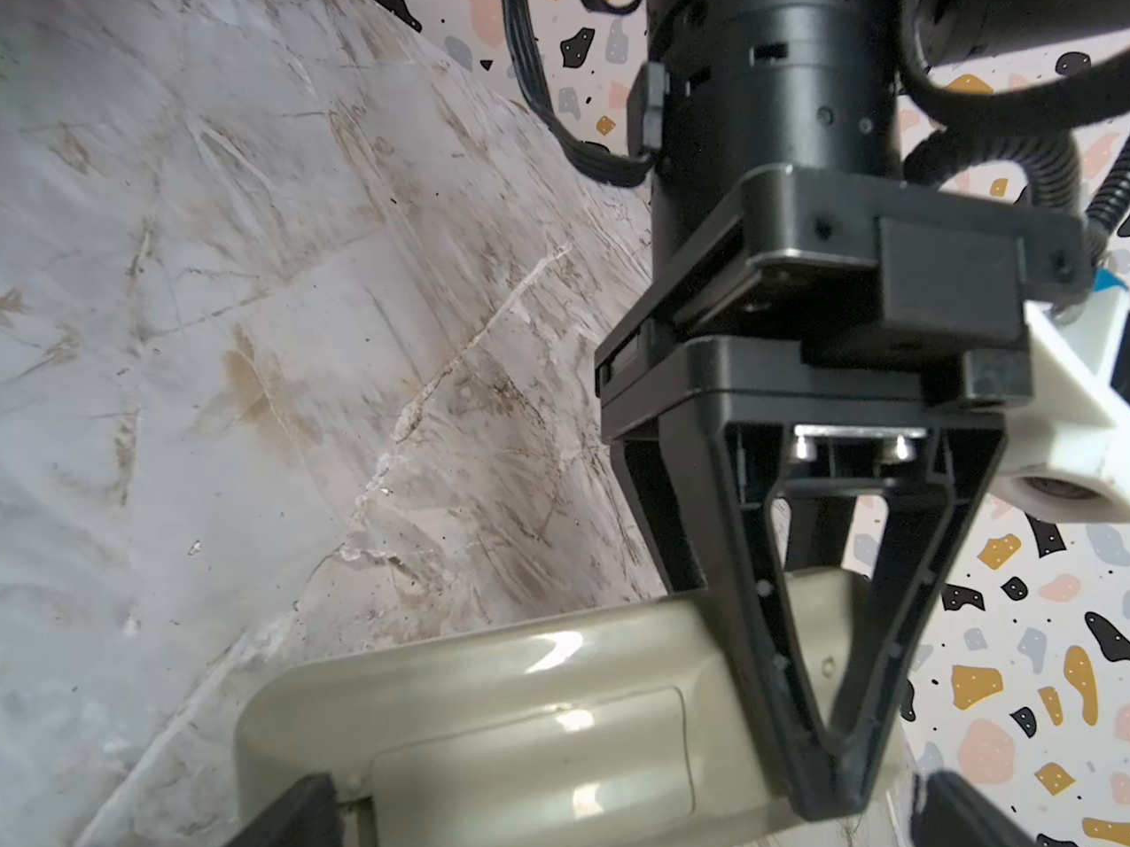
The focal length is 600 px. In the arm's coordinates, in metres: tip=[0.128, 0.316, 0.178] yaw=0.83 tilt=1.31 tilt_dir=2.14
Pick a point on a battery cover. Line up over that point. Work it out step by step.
Battery cover: pixel (530, 767)
Spot straight below the gripper: (557, 825)
Offset right in the image ≈ -0.007 m
Offset up in the image ≈ 0.007 m
Image right, in the arm's axes = (cos(yaw), sin(yaw)) = (cos(0.83), sin(0.83)) = (0.675, 0.738)
Image up, in the arm's axes = (-sin(yaw), cos(yaw)) = (-0.738, 0.675)
Move = offset right × image right + offset up × image up = -0.007 × (0.675, 0.738) + 0.007 × (-0.738, 0.675) = (-0.010, 0.000) m
Target = tip + move = (0.128, 0.316) + (-0.010, 0.000) = (0.118, 0.316) m
Distance to move = √((-0.010)² + 0.000²) = 0.010 m
Lined up to begin with (within 0.02 m)? 0.010 < 0.02, so yes
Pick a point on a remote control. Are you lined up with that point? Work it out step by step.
Remote control: pixel (530, 666)
Spot straight below the gripper: (557, 825)
Offset right in the image ≈ -0.012 m
Offset up in the image ≈ 0.022 m
Image right, in the arm's axes = (cos(yaw), sin(yaw)) = (cos(0.83), sin(0.83)) = (0.675, 0.738)
Image up, in the arm's axes = (-sin(yaw), cos(yaw)) = (-0.738, 0.675)
Move = offset right × image right + offset up × image up = -0.012 × (0.675, 0.738) + 0.022 × (-0.738, 0.675) = (-0.024, 0.006) m
Target = tip + move = (0.128, 0.316) + (-0.024, 0.006) = (0.104, 0.322) m
Distance to move = √((-0.024)² + 0.006²) = 0.025 m
Lined up (within 0.02 m)? 0.025 ≥ 0.02, so no
